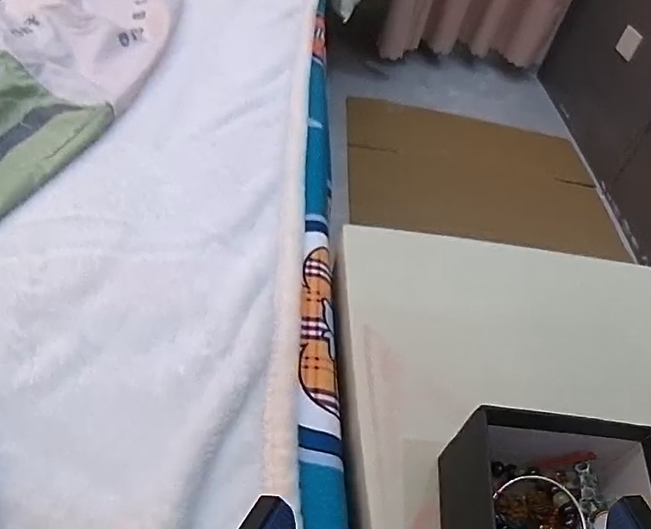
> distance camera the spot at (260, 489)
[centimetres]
23.4
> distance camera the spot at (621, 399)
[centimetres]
30.1
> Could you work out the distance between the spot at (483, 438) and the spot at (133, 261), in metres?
0.232
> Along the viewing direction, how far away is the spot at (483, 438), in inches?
8.0
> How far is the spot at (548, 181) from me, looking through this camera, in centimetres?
128.2
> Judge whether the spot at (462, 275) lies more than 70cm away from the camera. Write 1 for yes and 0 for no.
0
